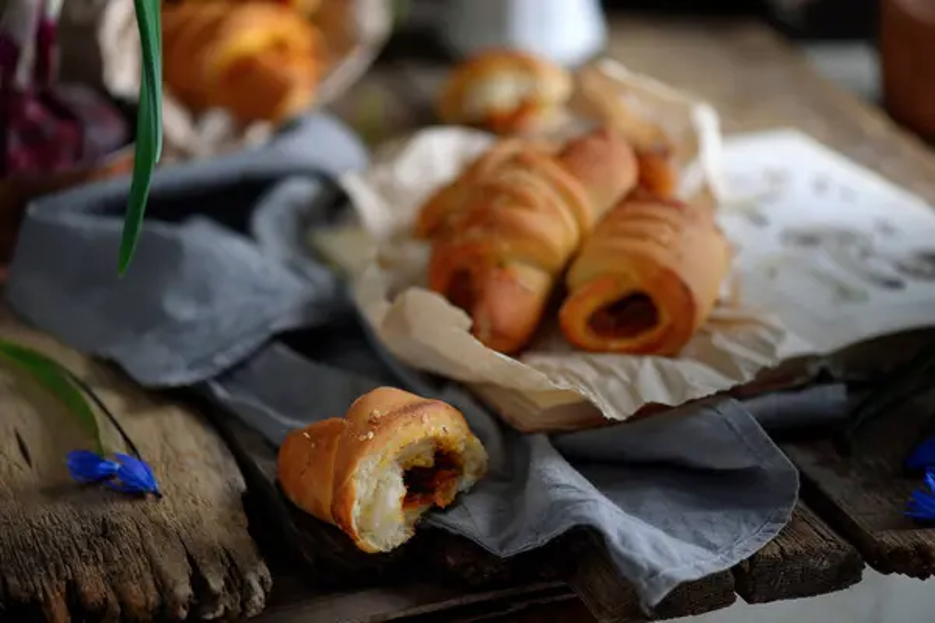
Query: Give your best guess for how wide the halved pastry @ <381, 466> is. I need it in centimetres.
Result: About 7.8 cm.
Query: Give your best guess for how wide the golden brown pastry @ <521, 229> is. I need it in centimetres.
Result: About 5.8 cm.
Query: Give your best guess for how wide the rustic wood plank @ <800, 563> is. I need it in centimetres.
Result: About 4.7 cm.
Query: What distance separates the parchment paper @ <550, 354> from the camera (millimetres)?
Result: Depth: 853 mm.
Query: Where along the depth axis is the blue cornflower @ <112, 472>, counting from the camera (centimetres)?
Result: It's about 80.1 cm away.
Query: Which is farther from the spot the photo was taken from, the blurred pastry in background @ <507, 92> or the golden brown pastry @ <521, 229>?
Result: It's the blurred pastry in background.
